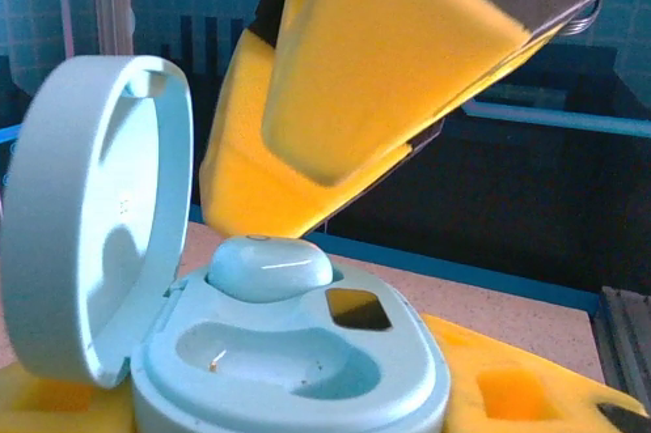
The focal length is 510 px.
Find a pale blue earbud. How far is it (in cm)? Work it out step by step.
Position in the image: (260, 270)
Edge pixels: (209, 265), (332, 276)
Size in pixels = √((332 − 209)² + (276 − 265)²) = 123 px
Physical size ≈ 2.1 cm
Depth = focal length × physical size ÷ size in pixels = 510 × 2.1 ÷ 123 = 8.7 cm
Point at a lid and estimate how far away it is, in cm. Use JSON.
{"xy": [102, 103], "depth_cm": 5.0}
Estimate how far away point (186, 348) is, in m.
0.064
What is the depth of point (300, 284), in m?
0.082
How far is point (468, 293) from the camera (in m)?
0.613
